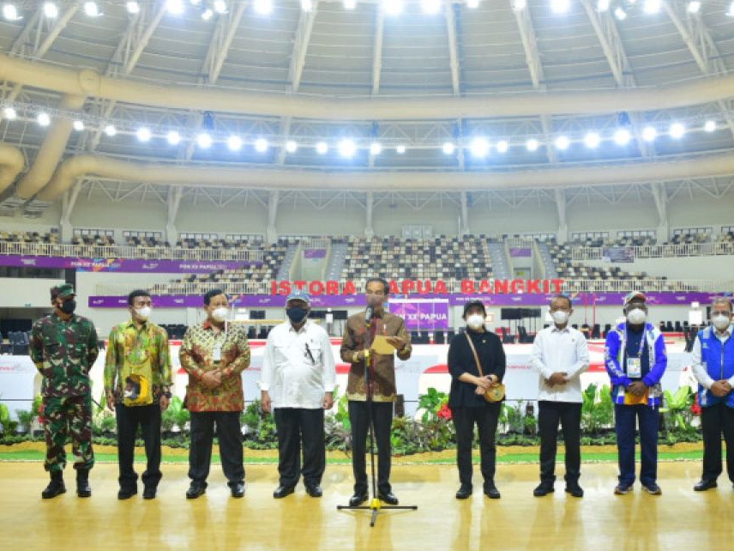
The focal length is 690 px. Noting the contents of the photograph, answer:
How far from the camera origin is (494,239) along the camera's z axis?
35087mm

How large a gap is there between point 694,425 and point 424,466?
118 inches

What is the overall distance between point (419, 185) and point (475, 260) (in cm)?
457

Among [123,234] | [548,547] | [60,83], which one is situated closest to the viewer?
[548,547]

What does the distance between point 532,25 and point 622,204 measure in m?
13.9

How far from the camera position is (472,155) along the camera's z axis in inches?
1317

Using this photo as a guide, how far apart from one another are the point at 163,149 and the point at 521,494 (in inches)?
1189

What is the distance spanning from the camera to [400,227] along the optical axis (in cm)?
3707

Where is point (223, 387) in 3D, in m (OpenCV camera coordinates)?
(-1.10, 0.86, 5.35)

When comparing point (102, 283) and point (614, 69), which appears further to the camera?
point (102, 283)

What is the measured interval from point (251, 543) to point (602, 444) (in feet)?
12.9

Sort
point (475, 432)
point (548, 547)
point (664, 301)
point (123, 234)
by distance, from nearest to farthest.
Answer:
point (548, 547), point (475, 432), point (664, 301), point (123, 234)

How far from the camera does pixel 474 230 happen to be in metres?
36.8

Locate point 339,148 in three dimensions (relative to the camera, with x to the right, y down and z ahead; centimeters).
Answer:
(-117, -563, 3102)

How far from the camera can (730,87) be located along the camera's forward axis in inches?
859

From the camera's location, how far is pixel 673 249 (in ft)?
106

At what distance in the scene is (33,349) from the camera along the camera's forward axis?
547cm

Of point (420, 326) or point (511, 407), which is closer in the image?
point (511, 407)

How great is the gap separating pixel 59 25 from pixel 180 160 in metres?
10.6

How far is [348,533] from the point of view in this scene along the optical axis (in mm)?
4261

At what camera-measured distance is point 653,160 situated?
30.8 metres

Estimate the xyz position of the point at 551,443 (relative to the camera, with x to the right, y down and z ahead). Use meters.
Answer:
(1.41, 1.28, 5.10)

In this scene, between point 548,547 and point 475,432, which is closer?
point 548,547
